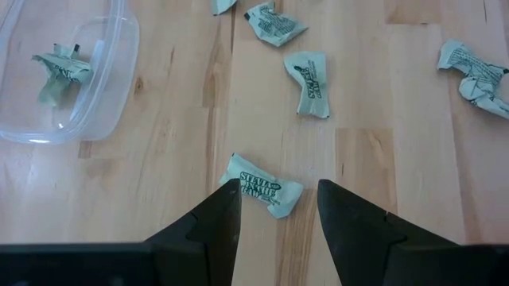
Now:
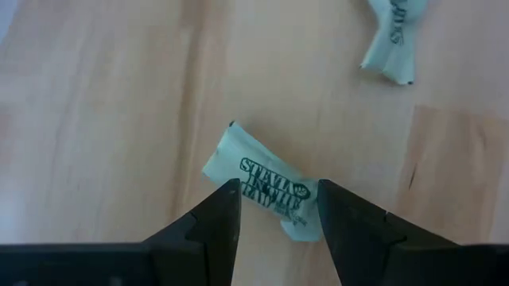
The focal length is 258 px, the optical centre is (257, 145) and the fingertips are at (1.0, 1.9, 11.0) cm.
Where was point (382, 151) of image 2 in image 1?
[321, 157]
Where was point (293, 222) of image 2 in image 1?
[272, 204]
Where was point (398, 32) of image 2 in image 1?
[312, 92]
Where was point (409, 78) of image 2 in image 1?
[327, 114]
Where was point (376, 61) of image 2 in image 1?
[303, 109]
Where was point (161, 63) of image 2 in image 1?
[193, 127]
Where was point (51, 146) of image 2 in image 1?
[136, 178]
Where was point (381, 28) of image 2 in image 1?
[302, 92]
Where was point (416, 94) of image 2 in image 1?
[335, 121]
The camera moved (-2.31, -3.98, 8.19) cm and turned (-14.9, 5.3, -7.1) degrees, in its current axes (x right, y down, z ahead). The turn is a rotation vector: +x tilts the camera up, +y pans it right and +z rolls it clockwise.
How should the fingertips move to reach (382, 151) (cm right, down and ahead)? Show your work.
In image 1: (321, 157)
Lens distortion: small
Corrected for the turn = (321, 157) rotated by (14.9, -5.3, 7.1) degrees = (299, 96)
Shift in x = 299 - 382 = -83 px
Pixels from centre = 299 - 257 = 42 px
Depth = (focal length * move right - pixels from centre * move ahead) / shift = (258 * (-2.31) - 42 * 8.19) / (-83) = (-595.98 - 343.98) / (-83) = -939.96 / (-83) = 11.3 cm
Right of the camera = (x - centre x) * depth / focal length = (382 - 257) * 11.3 / 258 = 5.5 cm
Down from the camera = (y - centre y) * depth / focal length = (151 - 145) * 11.3 / 258 = 0.3 cm
Offset = (right, down, depth) - fingertips = (5.5, 0.3, 11.3) - (1.0, 1.9, 11.0) = (4.5, -1.6, 0.3) cm
If I closed now, would that point be between the fingertips? maybe
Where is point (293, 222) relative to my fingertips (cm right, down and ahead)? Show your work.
In image 1: (272, 204)
Lens distortion: small
Corrected for the turn = (272, 204) rotated by (14.9, -5.3, 7.1) degrees = (245, 136)
Shift in y = 136 - 222 = -86 px
Pixels from centre = 136 - 145 = -9 px
Depth = (focal length * move down - pixels from centre * move ahead) / shift = (258 * (-3.98) - (-9) * 8.19) / (-86) = (-1026.84 - (-73.71)) / (-86) = -953.13 / (-86) = 11.1 cm
Right of the camera = (x - centre x) * depth / focal length = (293 - 257) * 11.1 / 258 = 1.5 cm
Down from the camera = (y - centre y) * depth / focal length = (222 - 145) * 11.1 / 258 = 3.3 cm
Offset = (right, down, depth) - fingertips = (1.5, 3.3, 11.1) - (1.0, 1.9, 11.0) = (0.5, 1.4, 0.1) cm
If I closed now, would that point be between the fingertips? maybe
